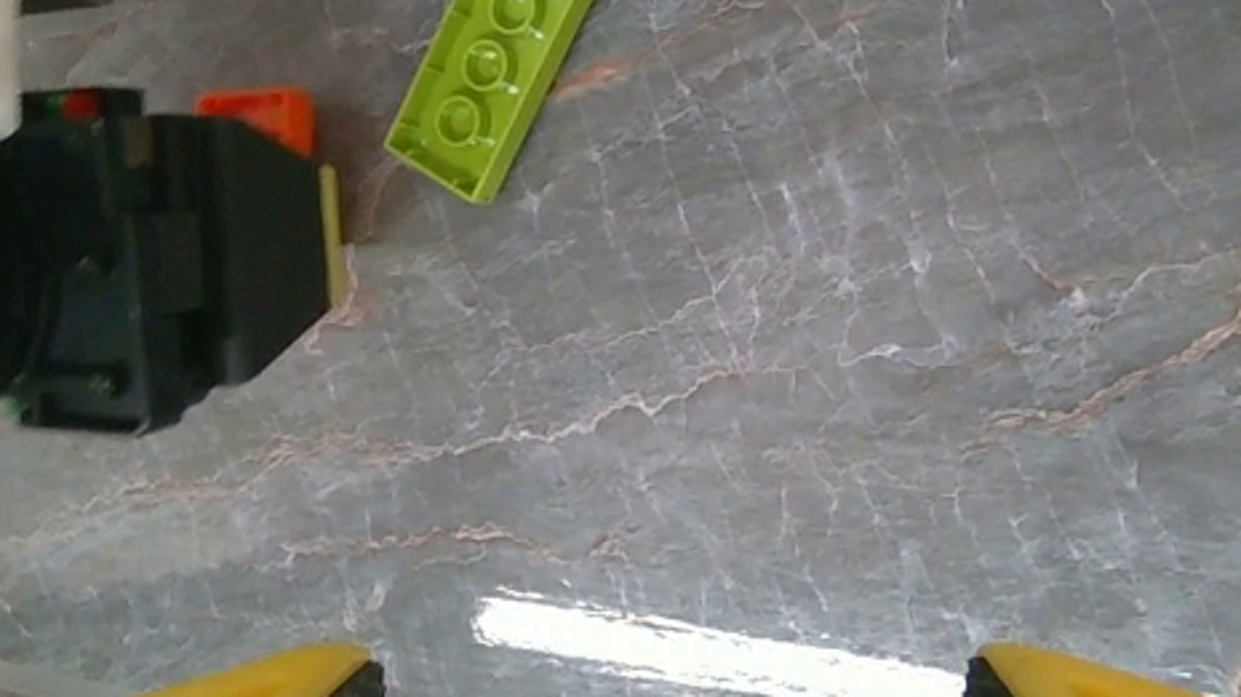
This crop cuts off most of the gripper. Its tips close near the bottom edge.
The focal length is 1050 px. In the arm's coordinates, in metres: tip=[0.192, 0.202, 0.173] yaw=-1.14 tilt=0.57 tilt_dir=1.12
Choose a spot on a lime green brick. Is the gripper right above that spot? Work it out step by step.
Lime green brick: pixel (492, 62)
Where the gripper would land: (930, 436)
Offset right in the picture ≈ -0.110 m
Offset up in the picture ≈ 0.093 m
Picture right, in the arm's axes = (cos(yaw), sin(yaw)) = (cos(-1.14), sin(-1.14)) = (0.418, -0.909)
Picture up, in the arm's axes = (-sin(yaw), cos(yaw)) = (0.909, 0.418)
Move = offset right × picture right + offset up × picture up = -0.110 × (0.418, -0.909) + 0.093 × (0.909, 0.418) = (0.039, 0.139) m
Goal = tip + move = (0.192, 0.202) + (0.039, 0.139) = (0.231, 0.341) m
Distance to move = √(0.039² + 0.139²) = 0.144 m
Lined up (within 0.02 m)? 0.144 ≥ 0.02, so no
